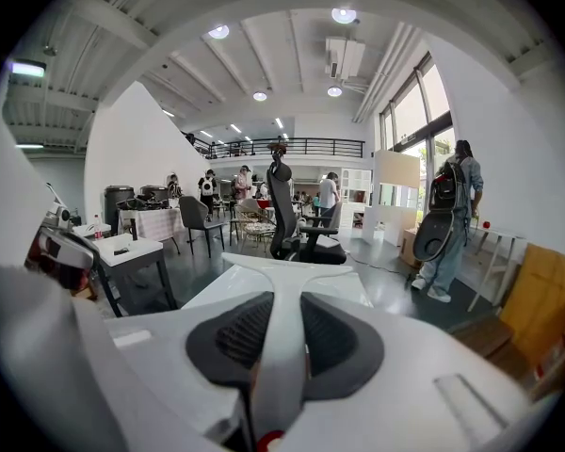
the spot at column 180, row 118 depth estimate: 5.78 metres
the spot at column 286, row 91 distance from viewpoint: 4.84 metres
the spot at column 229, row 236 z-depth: 2.75 metres
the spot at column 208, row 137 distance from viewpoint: 6.90 metres
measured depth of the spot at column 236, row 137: 6.83 metres
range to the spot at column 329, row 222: 1.46 metres
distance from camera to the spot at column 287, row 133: 6.44 metres
